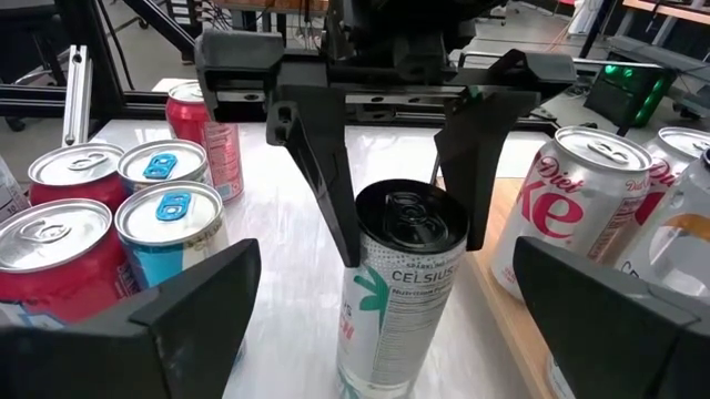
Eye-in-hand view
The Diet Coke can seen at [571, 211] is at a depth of 0.215 m.
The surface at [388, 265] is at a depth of 0.151 m.
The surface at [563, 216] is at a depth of 0.220 m.
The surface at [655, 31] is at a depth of 2.513 m.
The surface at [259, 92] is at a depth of 0.152 m.
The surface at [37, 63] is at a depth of 1.954 m.
